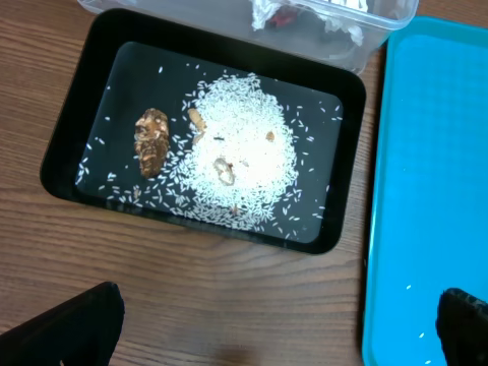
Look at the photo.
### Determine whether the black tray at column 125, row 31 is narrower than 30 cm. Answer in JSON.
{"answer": true}

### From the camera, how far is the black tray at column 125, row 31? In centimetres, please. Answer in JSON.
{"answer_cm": 32.8}

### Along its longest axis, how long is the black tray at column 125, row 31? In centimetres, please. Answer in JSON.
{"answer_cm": 27.2}

